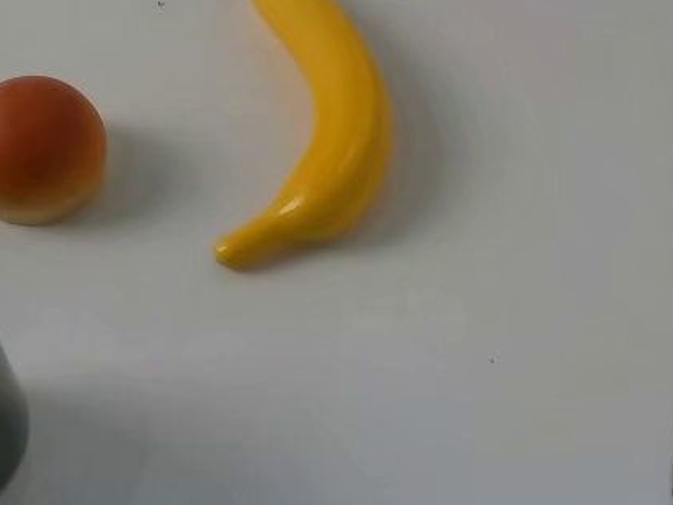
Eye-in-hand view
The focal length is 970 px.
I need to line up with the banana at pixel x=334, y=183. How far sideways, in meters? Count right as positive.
0.03
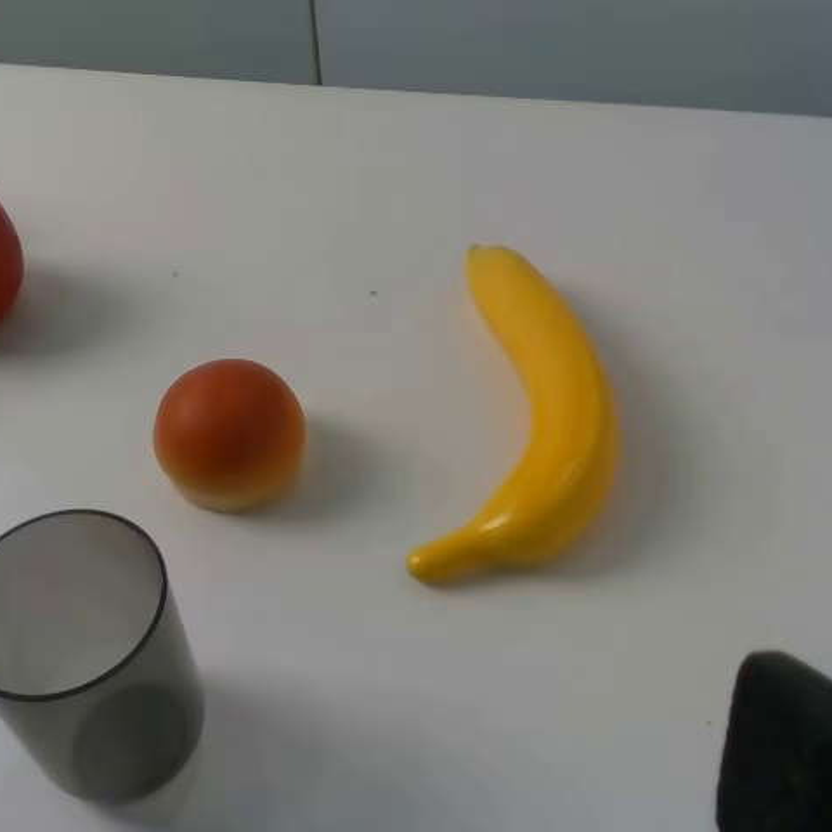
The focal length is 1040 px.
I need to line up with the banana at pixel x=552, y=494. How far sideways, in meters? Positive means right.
0.11
